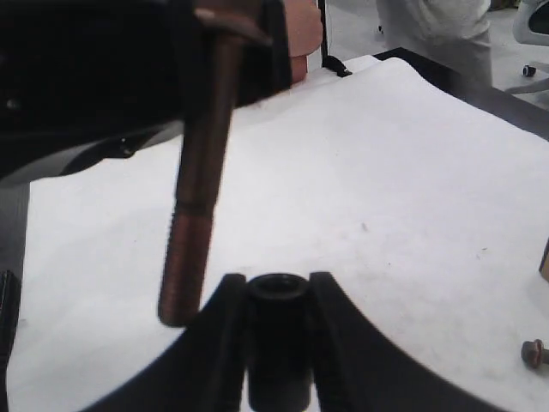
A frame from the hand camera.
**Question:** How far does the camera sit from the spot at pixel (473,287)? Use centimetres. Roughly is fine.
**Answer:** It's roughly 35cm from the lens.

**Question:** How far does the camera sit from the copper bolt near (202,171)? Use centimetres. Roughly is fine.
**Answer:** It's roughly 8cm from the lens.

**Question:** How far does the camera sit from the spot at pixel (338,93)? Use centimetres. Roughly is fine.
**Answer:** It's roughly 67cm from the lens.

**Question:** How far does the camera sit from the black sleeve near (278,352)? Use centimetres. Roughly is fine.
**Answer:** It's roughly 10cm from the lens.

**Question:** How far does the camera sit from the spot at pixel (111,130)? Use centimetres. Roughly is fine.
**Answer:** It's roughly 10cm from the lens.

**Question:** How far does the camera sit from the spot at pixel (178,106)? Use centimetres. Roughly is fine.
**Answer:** It's roughly 8cm from the lens.

